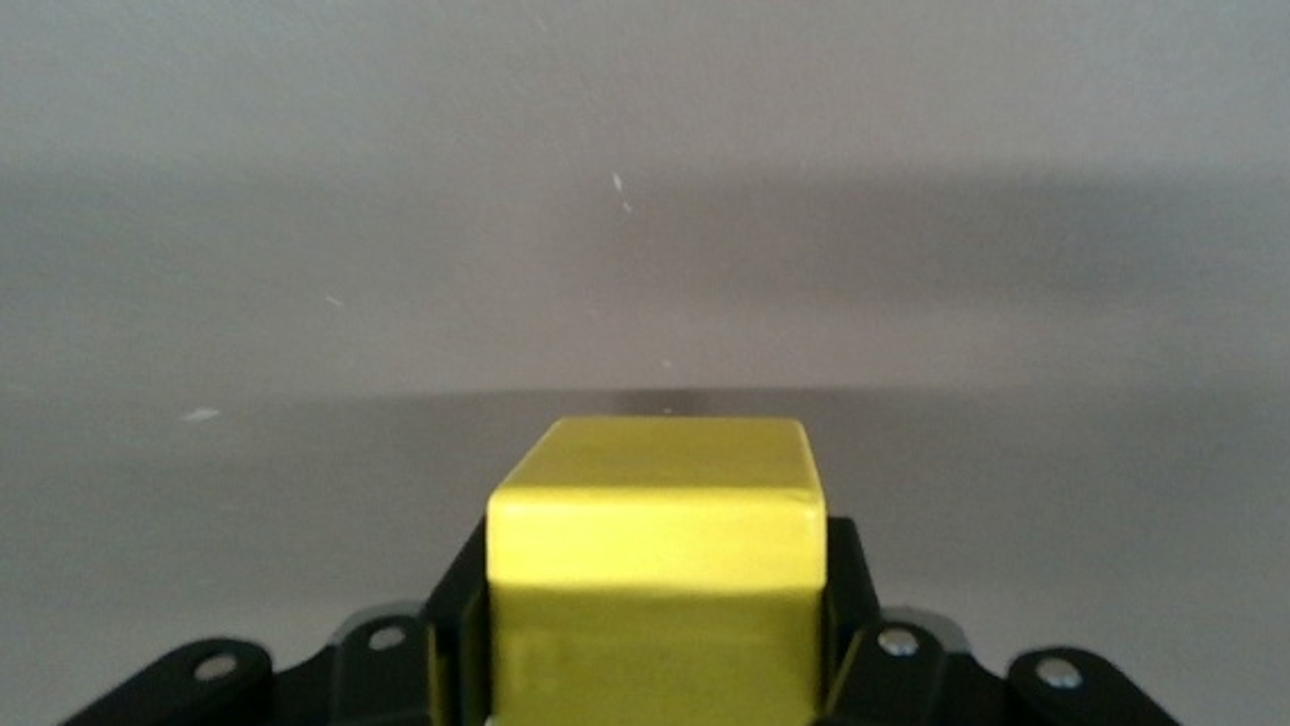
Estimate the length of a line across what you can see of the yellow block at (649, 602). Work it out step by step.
Real span ≈ 5.0 cm
Opposite edges: (490, 602), (821, 602)
Span in the image = 821 − 490 = 331 px
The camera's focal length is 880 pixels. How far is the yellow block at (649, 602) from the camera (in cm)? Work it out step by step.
Depth = focal length × real span / span in the image = 880 × 5.0 / 331 = 13.3 cm
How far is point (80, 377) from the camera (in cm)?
19.7
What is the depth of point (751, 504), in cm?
13.3
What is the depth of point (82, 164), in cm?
18.7
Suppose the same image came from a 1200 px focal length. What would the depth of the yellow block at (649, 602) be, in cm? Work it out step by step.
Depth = focal length × real span / span in the image = 1200 × 5.0 / 331 = 18.1 cm
